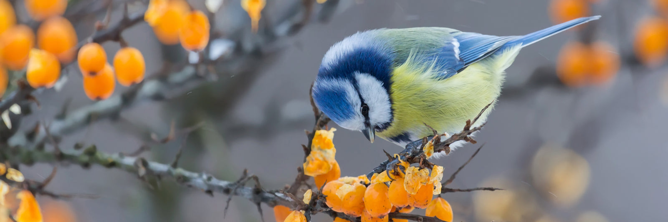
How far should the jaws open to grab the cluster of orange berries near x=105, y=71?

About 23 millimetres, judging by the image.

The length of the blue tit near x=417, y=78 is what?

Somewhere around 107 millimetres.

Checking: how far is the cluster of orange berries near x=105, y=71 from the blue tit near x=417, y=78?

Looks like 116 millimetres.

